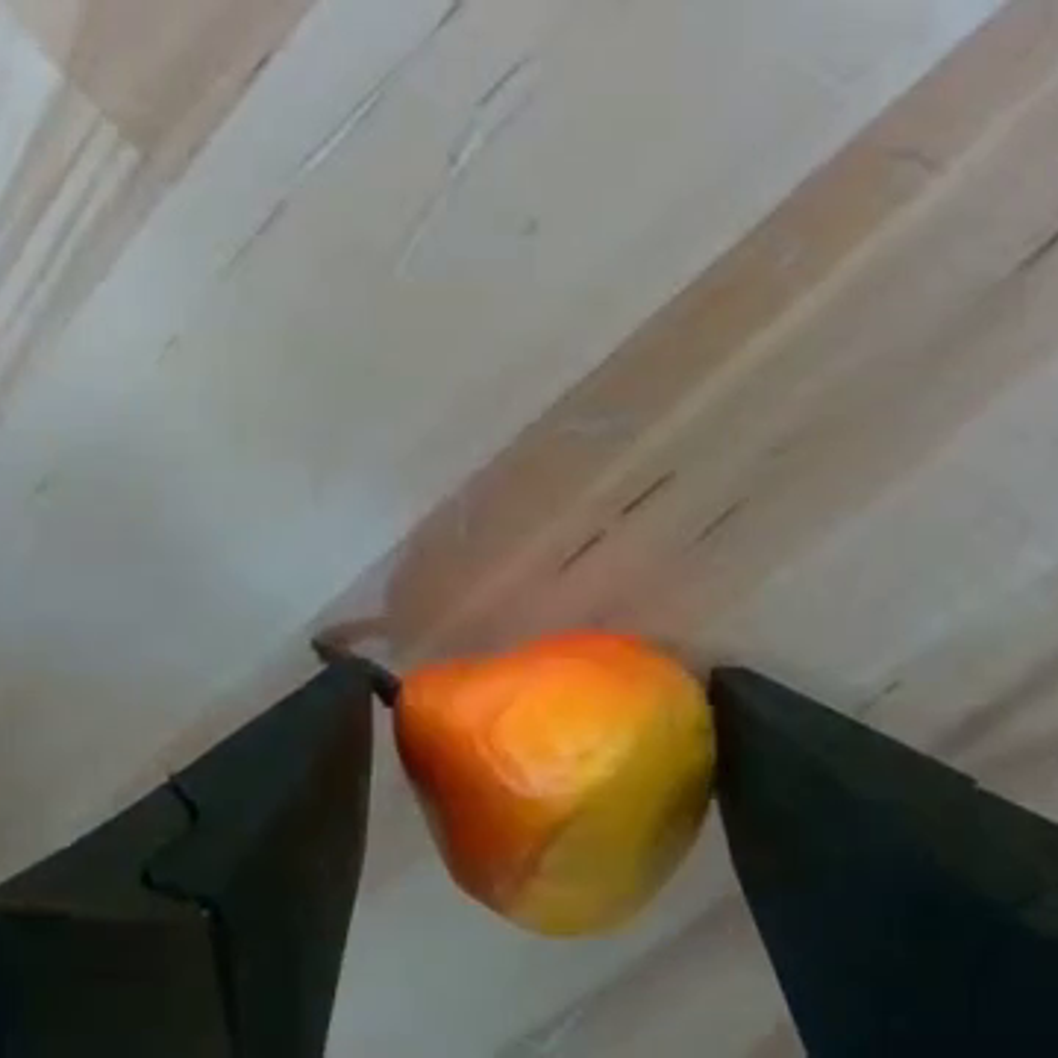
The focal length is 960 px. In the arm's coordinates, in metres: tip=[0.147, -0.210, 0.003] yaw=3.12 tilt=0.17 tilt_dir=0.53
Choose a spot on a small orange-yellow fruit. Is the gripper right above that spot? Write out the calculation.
Small orange-yellow fruit: at (556, 777)
Spot straight below the gripper: (542, 703)
Error right in the image ≈ 0.002 m
Error up in the image ≈ 0.005 m (measured parallel to the ground, though from here the point appears below the landing spot)
Image right, in the arm's axes = (cos(yaw), sin(yaw)) = (cos(3.12), sin(3.12)) = (-1.000, 0.022)
Image up, in the arm's axes = (-sin(yaw), cos(yaw)) = (-0.022, -1.000)
Move = error right × image right + error up × image up = 0.002 × (-1.000, 0.022) + 0.005 × (-0.022, -1.000) = (-0.002, -0.005) m
New position = tip + move = (0.147, -0.210) + (-0.002, -0.005) = (0.145, -0.215) m
Length of the move = √((-0.002)² + (-0.005)²) = 0.005 m
Lined up (within 0.02 m)? 0.005 < 0.02, so yes
